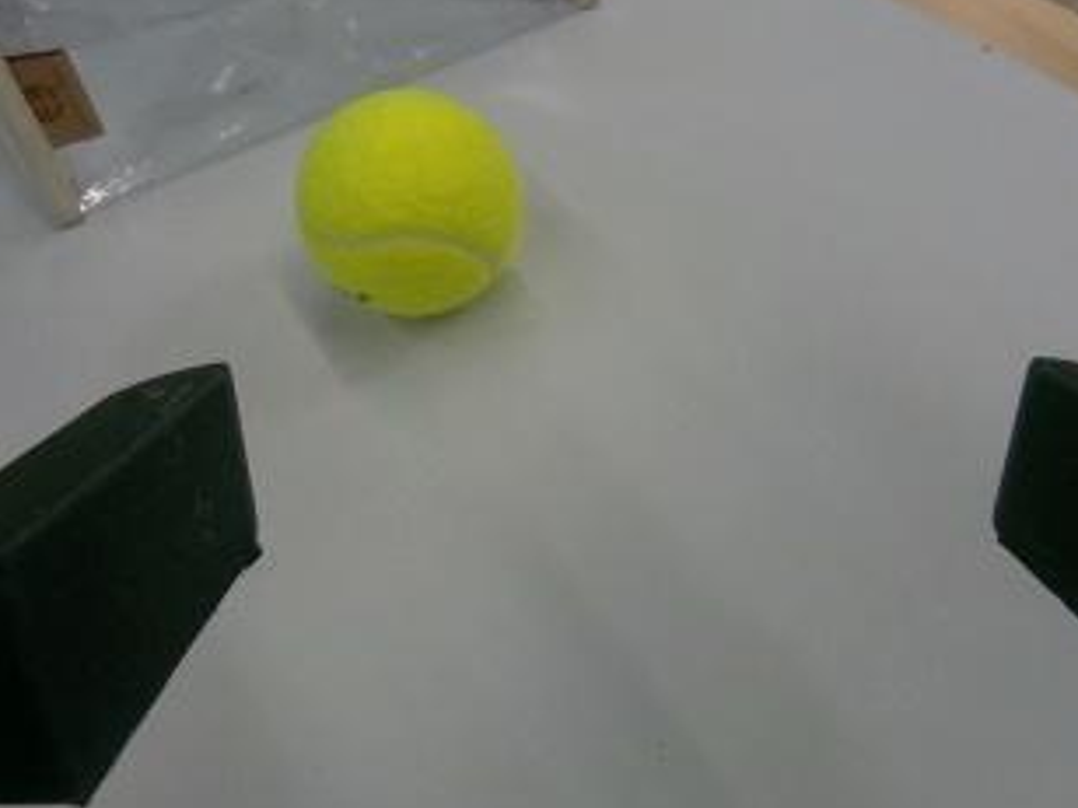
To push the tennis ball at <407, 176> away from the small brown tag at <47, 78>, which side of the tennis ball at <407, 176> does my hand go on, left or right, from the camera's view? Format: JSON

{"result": "left"}

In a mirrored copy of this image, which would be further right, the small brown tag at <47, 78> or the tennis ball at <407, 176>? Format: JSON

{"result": "the small brown tag"}

